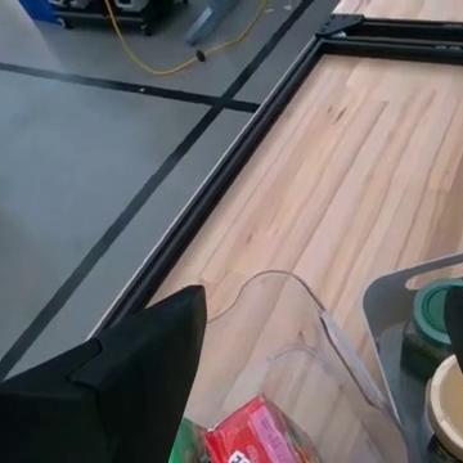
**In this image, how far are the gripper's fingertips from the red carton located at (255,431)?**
Roughly 5.7 in.

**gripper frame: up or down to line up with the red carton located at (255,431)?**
Down.

